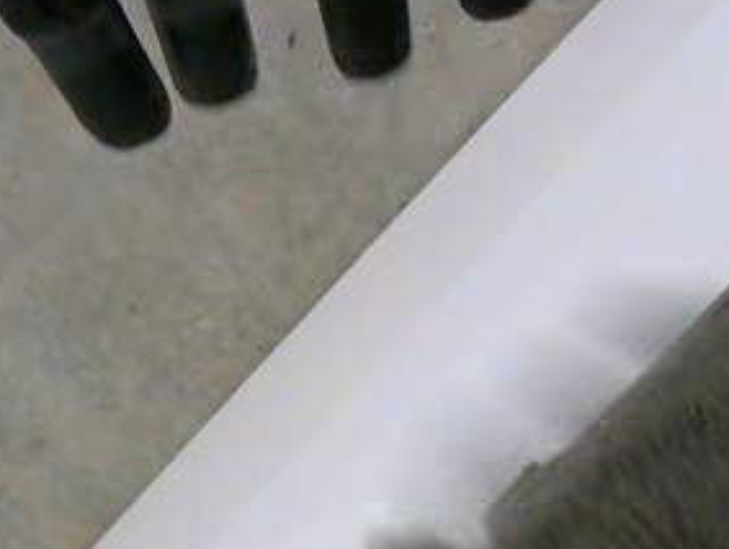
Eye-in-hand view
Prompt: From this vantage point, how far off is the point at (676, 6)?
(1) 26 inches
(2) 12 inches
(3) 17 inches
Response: (3) 17 inches

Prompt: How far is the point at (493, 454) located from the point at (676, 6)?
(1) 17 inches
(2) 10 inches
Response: (2) 10 inches

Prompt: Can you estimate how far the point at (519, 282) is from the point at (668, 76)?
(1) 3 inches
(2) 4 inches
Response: (2) 4 inches

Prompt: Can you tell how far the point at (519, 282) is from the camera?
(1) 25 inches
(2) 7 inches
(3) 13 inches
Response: (3) 13 inches

